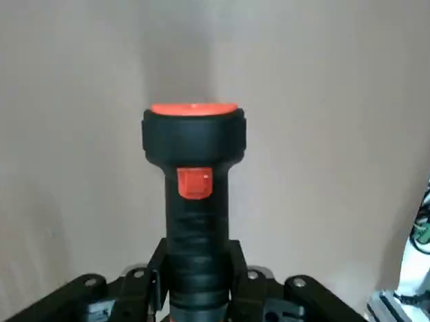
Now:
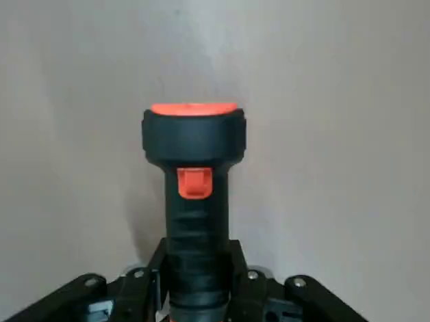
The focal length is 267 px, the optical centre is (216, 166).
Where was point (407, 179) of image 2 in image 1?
[302, 62]
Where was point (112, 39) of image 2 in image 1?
out of view
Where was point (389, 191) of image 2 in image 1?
[288, 69]
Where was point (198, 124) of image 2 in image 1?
moved
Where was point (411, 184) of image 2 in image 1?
[304, 67]
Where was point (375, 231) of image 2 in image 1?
[272, 99]
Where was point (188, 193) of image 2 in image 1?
moved
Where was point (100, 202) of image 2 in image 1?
[67, 34]
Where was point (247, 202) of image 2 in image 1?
[180, 56]
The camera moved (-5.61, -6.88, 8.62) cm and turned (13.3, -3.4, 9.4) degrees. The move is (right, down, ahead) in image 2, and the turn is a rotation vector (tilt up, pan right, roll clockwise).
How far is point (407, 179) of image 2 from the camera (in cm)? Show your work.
Same point in image 1: (302, 62)
Lens distortion: small
With the camera's turn undone = (302, 62) rotated by (-13.3, 3.4, -9.4) degrees = (301, 114)
Disparity in x = 301 - 407 = -106 px
Pixels from centre = 301 - 216 = 85 px
Depth = (focal length * move right - pixels from centre * move ahead) / disparity = (267 * (-5.61) - 85 * 8.62) / (-106) = (-1497.87 - 732.7) / (-106) = -2230.57 / (-106) = 21.0 cm
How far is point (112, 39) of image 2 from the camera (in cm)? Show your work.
Same point in image 1: out of view, so can't triangulate
Depth: about 18.2 cm
